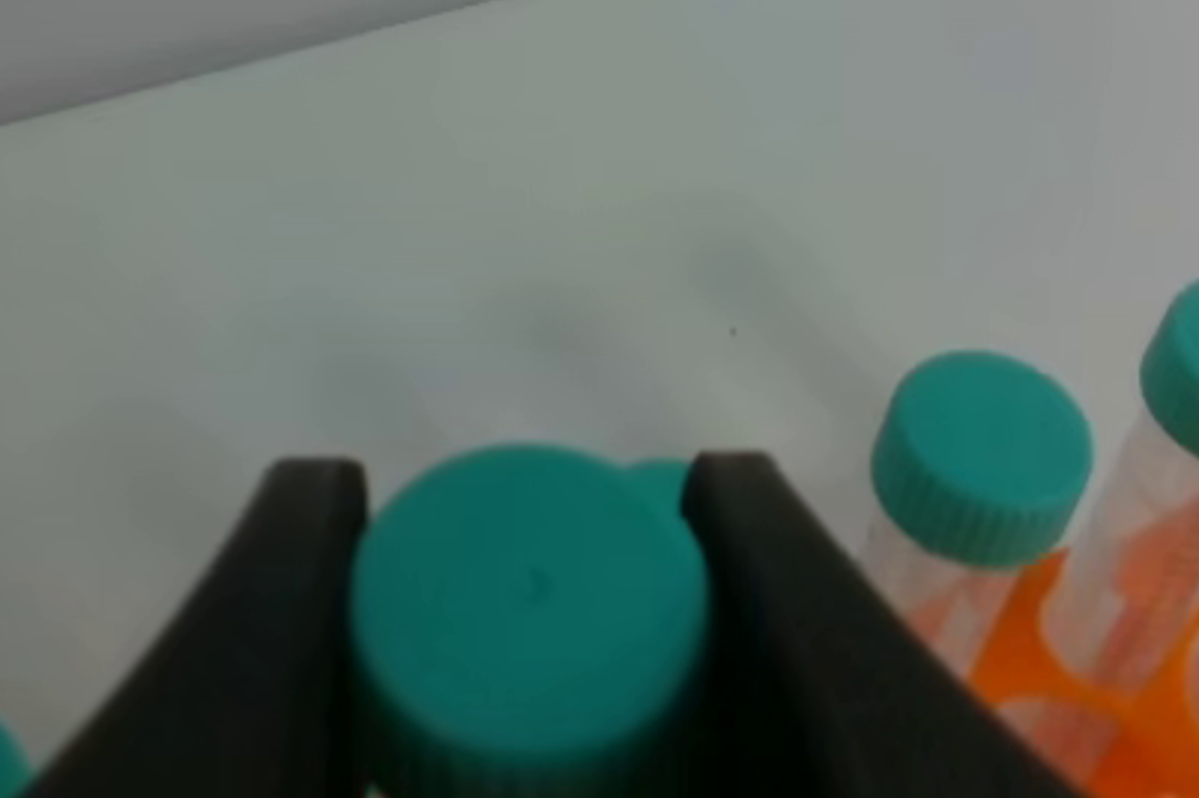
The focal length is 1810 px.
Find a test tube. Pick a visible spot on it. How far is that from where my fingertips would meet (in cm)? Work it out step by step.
Where the fingertips would meet: pixel (530, 585), depth: about 12.4 cm
Test tube: pixel (530, 626), depth: about 9.8 cm
Forward = object depth - fingertip depth = 9.8 - 12.4 = -2.6 cm
Right of the fingertips: about -0.1 cm
Down from the fingertips: about -0.4 cm
Total distance = sqrt(forward^2 + right^2 + down^2) = sqrt((-2.6)^2 + (-0.1)^2 + (-0.4)^2) = 2.6 cm
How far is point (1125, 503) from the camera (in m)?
0.221
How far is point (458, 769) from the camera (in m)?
0.094
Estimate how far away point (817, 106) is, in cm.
40.6
